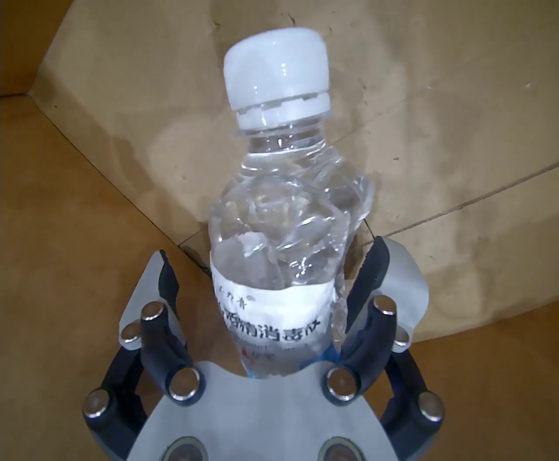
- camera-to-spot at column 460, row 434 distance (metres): 0.119
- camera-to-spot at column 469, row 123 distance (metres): 0.090
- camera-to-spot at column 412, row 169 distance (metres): 0.105
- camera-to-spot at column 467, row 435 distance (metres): 0.116
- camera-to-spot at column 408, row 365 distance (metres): 0.072
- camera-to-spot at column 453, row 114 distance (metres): 0.089
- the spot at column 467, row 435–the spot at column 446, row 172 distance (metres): 0.162
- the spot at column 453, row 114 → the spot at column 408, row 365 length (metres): 0.108
